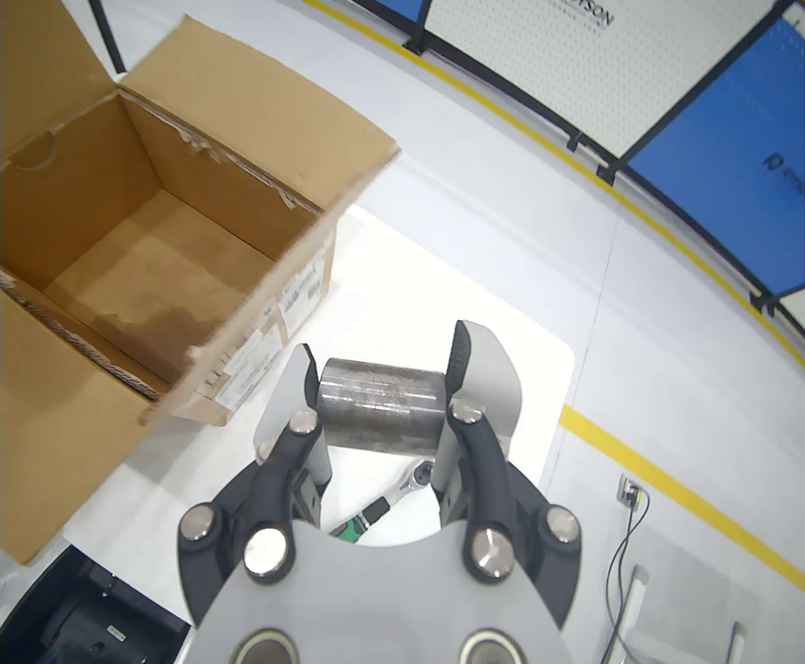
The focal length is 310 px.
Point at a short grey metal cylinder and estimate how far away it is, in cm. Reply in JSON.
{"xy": [370, 407], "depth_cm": 11.0}
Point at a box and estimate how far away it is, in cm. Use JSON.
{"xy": [172, 208], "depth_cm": 42.5}
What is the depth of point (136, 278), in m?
0.39
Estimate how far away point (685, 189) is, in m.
1.73
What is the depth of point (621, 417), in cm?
127.1
